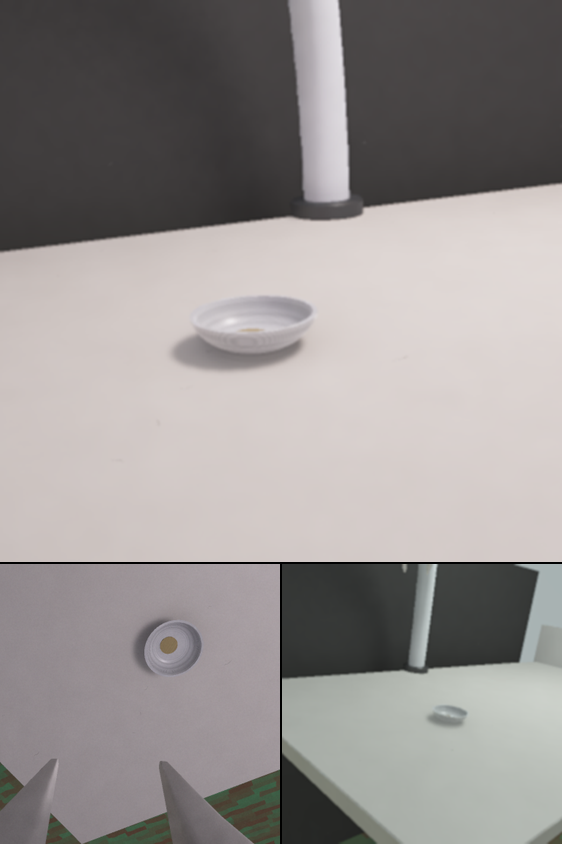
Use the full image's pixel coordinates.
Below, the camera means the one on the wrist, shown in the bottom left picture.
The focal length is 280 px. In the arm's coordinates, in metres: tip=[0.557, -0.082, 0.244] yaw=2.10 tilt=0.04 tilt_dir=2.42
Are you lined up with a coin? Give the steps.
Coin: at (168, 645)
Going straight down, the gripper lands at: (98, 611)
Offset right in the image ≈ 0.103 m
Offset up in the image ≈ -0.043 m
Image right, in the arm's axes = (cos(yaw), sin(yaw)) = (cos(2.10), sin(2.10)) = (-0.505, 0.863)
Image up, in the arm's axes = (-sin(yaw), cos(yaw)) = (-0.863, -0.505)
Move = offset right * image right + offset up * image up = 0.103 * (-0.505, 0.863) + (-0.043) * (-0.863, -0.505) = (-0.015, 0.111) m
New position = tip + move = (0.557, -0.082) + (-0.015, 0.111) = (0.542, 0.029) m
Length of the move = sqrt((-0.015)^2 + 0.111^2) = 0.112 m
Lined up (within 0.02 m)? 0.112 >= 0.02, so no
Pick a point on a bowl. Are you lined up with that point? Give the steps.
Bowl: at (181, 654)
Going straight down, the gripper lands at: (98, 611)
Offset right in the image ≈ 0.124 m
Offset up in the image ≈ -0.057 m
Image right, in the arm's axes = (cos(yaw), sin(yaw)) = (cos(2.10), sin(2.10)) = (-0.505, 0.863)
Image up, in the arm's axes = (-sin(yaw), cos(yaw)) = (-0.863, -0.505)
Move = offset right * image right + offset up * image up = 0.124 * (-0.505, 0.863) + (-0.057) * (-0.863, -0.505) = (-0.013, 0.136) m
New position = tip + move = (0.557, -0.082) + (-0.013, 0.136) = (0.544, 0.054) m
Length of the move = sqrt((-0.013)^2 + 0.136^2) = 0.137 m
Lined up (within 0.02 m)? 0.137 >= 0.02, so no
